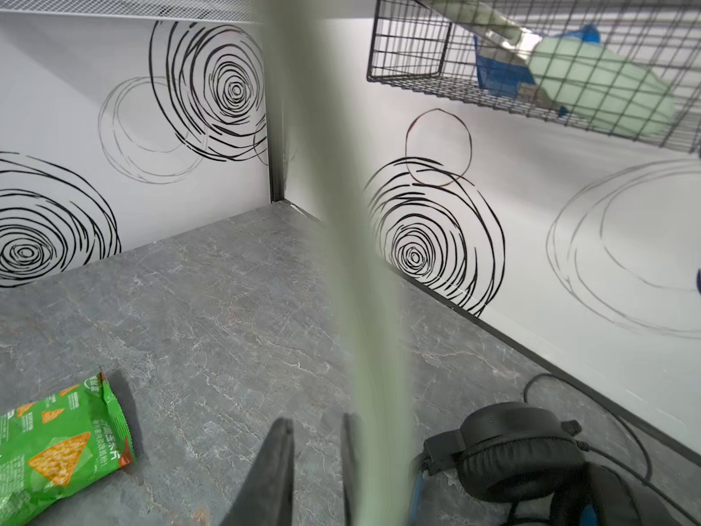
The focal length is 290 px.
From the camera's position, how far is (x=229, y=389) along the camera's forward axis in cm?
35.2

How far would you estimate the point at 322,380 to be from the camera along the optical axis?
0.382 m

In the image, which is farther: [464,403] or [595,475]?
[464,403]

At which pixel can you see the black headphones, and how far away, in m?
(519, 455), 0.259 m

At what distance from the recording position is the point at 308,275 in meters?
0.545

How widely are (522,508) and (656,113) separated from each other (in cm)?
32.9

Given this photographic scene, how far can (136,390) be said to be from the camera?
332mm

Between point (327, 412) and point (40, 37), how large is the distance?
653 millimetres

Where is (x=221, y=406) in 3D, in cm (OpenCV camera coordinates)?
(-15.5, 16.1, 33.6)

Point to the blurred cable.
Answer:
(359, 273)

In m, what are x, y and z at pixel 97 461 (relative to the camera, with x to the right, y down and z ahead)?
(-0.235, 0.173, 0.246)

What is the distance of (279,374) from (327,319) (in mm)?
116

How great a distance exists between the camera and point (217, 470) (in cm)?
28.6

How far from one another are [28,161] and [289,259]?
1.524 ft

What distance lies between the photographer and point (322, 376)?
1.267 feet

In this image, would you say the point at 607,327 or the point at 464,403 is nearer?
the point at 464,403

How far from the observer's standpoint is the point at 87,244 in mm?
535

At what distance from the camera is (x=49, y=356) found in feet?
1.138

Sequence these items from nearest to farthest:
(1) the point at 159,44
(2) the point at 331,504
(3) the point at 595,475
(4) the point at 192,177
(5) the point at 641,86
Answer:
(5) the point at 641,86, (3) the point at 595,475, (2) the point at 331,504, (1) the point at 159,44, (4) the point at 192,177
